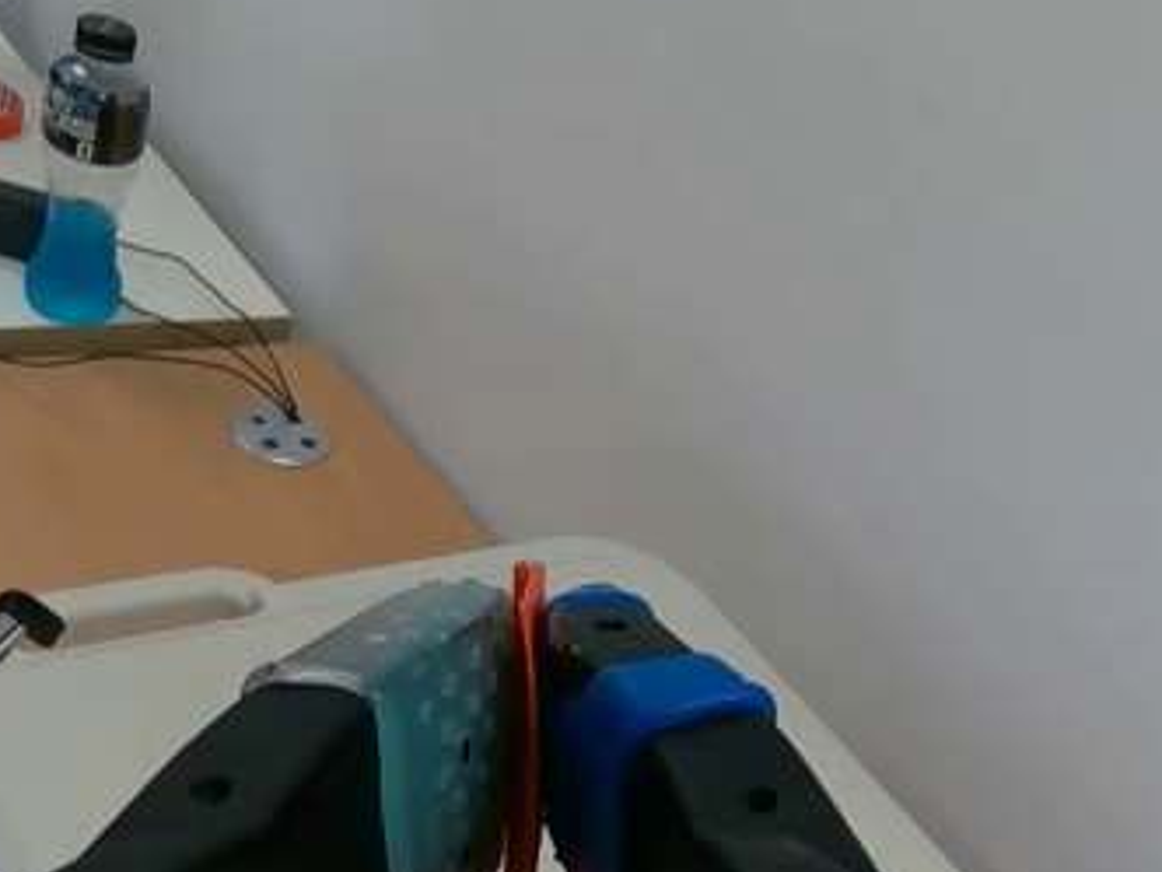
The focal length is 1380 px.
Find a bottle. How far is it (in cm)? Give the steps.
Pixel: (96, 92)
Edges: (69, 324), (108, 14)
Span in pixels = √((108 − 69)² + (324 − 14)²) = 312 px
True span ≈ 22.7 cm
Distance from the camera = focal length × true span / span in pixels = 1380 × 22.7 / 312 = 100.4 cm
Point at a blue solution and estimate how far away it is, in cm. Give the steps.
Pixel: (71, 281)
Edges: (73, 201), (73, 323)
Span in pixels = 323 − 201 = 122 px
True span ≈ 9.2 cm
Distance from the camera = focal length × true span / span in pixels = 1380 × 9.2 / 122 = 104.1 cm
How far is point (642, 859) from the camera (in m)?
0.10
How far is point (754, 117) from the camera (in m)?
0.77
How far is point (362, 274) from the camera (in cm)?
108.5
